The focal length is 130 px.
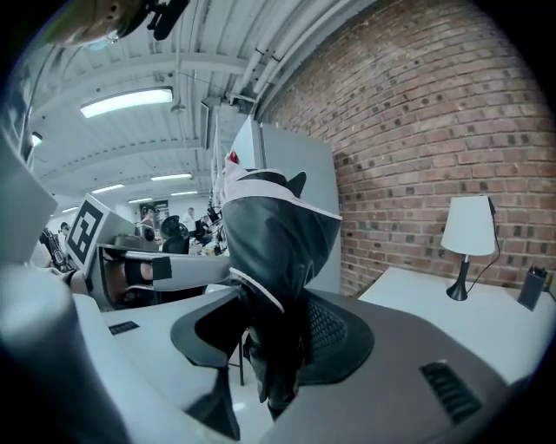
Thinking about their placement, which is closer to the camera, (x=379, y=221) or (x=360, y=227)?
(x=379, y=221)

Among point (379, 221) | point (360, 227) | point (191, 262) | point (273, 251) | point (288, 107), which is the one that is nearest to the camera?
point (273, 251)

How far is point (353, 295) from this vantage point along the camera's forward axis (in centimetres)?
79.9

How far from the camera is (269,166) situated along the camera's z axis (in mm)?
522

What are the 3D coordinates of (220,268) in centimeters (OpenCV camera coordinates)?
(-5.1, 4.3, 11.3)

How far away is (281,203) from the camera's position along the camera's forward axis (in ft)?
0.261

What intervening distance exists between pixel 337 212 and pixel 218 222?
37.75 inches

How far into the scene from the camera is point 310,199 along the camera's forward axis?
2.112 feet

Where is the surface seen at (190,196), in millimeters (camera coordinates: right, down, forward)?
(-2415, -741, 3320)

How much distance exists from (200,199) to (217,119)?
10.075 ft

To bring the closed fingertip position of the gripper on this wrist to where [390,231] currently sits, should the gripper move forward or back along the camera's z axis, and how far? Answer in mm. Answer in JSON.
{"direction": "forward", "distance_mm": 462}

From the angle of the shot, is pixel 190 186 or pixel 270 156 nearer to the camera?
pixel 270 156

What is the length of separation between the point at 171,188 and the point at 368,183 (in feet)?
13.662

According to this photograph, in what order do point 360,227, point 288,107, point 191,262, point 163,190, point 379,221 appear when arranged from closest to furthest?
point 191,262, point 379,221, point 360,227, point 288,107, point 163,190

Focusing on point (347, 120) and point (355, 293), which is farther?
point (355, 293)

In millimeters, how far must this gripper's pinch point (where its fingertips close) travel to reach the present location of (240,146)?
666

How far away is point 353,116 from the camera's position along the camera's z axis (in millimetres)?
608

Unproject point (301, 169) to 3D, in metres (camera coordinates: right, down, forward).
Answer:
(0.126, -0.259, 0.608)

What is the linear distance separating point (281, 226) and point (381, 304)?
56.2 centimetres

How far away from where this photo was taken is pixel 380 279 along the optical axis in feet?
1.627

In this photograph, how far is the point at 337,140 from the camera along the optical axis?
2.469 feet

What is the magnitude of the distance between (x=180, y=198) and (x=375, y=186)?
162.75 inches

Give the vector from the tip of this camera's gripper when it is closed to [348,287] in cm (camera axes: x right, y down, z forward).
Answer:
(54.9, 42.9, 72.6)

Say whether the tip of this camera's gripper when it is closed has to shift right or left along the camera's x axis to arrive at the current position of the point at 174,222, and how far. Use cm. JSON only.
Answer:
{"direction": "left", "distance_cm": 80.7}

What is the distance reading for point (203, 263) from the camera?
108mm

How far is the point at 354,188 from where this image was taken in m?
0.729

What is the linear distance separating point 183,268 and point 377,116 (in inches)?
38.43
